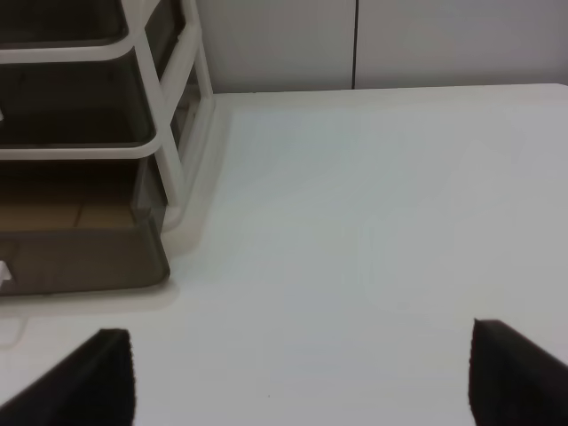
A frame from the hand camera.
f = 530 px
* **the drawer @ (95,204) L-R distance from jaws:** left: 16.1 centimetres
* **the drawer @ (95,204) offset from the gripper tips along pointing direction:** 32.6 centimetres
